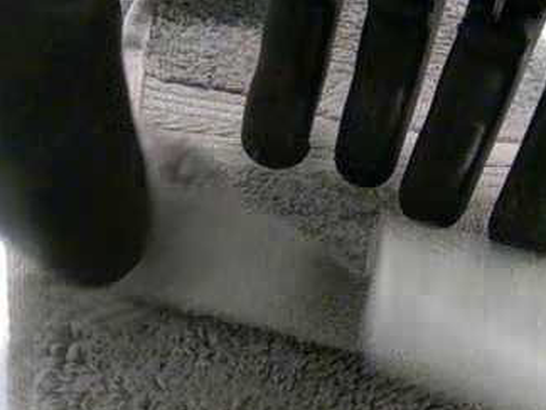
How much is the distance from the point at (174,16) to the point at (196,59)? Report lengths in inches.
0.7 inches

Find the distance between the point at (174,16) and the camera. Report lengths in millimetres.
194 millimetres

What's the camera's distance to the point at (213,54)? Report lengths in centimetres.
18.9 centimetres

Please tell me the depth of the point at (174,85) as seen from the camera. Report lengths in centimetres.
18.1 centimetres

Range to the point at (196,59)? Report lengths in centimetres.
18.8 centimetres

